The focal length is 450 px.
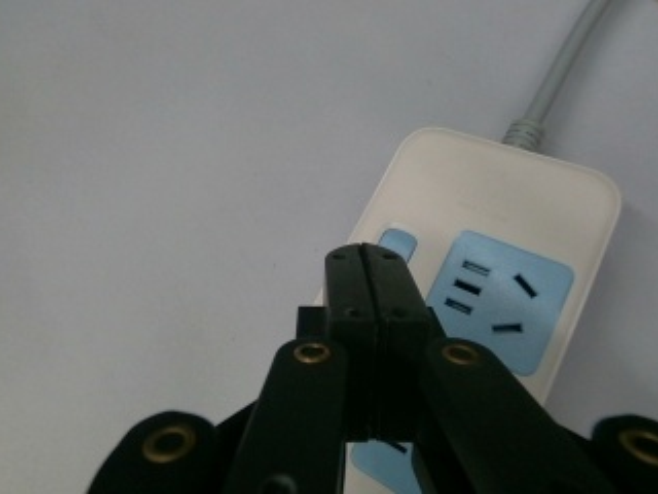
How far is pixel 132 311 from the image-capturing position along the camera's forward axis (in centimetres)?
19.4

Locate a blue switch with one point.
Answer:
[393, 245]

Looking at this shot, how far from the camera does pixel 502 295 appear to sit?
129 mm

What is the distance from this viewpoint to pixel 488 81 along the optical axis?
0.619 ft

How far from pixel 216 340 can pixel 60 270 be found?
97 mm

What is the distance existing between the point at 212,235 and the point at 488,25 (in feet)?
0.502

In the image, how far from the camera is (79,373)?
0.622 ft

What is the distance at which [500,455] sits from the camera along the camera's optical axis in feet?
0.170

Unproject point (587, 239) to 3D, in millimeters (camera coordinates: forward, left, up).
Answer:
(129, -73, 2)

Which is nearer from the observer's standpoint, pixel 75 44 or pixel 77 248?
pixel 77 248

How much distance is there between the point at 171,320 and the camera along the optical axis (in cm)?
18.7

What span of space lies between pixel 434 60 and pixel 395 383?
16.5cm

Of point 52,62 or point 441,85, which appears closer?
point 441,85

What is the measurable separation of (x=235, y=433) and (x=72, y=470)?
0.511 feet

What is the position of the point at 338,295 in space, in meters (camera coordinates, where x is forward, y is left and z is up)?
(0.086, -0.002, -0.009)

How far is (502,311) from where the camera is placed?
0.418 ft

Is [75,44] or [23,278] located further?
[75,44]

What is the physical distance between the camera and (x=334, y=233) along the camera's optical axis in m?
0.182
